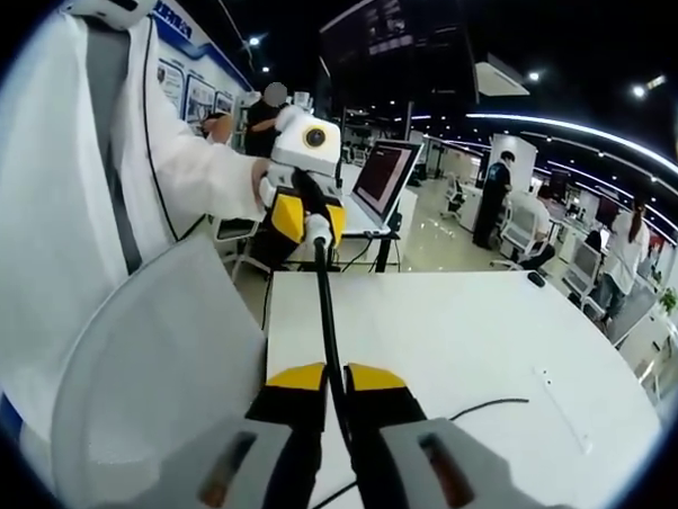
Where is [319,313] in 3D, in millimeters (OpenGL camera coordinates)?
(-44, -131, -513)

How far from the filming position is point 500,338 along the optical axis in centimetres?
47.1

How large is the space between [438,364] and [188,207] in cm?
52.8

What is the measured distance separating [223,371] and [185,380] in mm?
78

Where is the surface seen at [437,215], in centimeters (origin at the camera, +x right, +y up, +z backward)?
(198.6, 79.1, -445.1)

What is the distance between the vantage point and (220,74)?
2.212 metres

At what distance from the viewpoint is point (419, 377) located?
37.4cm

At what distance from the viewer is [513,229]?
226.5 centimetres

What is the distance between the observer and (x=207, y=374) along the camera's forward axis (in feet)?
0.819

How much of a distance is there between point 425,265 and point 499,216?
1.754m

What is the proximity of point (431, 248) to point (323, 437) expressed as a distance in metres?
2.939

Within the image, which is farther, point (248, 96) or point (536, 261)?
point (248, 96)

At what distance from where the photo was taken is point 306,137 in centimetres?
24.4

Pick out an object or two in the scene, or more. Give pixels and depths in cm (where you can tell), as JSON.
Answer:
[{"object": "cable", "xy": [328, 315]}, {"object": "gland", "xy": [318, 231], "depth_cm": 17.8}]

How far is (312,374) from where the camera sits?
9.7 centimetres

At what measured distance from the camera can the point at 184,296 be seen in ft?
0.821

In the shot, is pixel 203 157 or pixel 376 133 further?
pixel 376 133

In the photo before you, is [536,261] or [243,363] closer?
[243,363]
